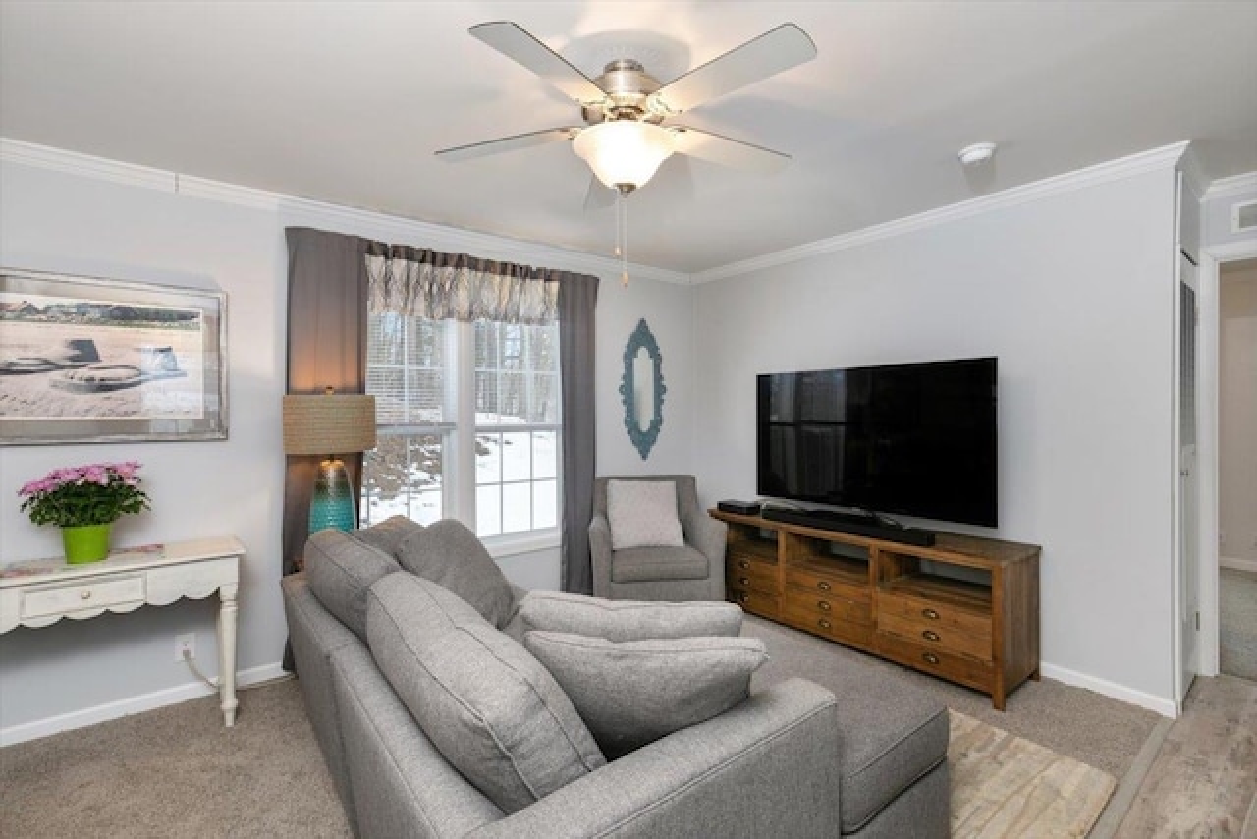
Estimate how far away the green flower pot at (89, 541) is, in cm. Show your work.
Edge pixels: (62, 543), (110, 543)
Physical size ≈ 18.6 cm
Size in the image = 110 − 62 = 48 px
Focal length ≈ 590 px
Distance = focal length × physical size / size in the image = 590 × 18.6 / 48 = 228.6 cm
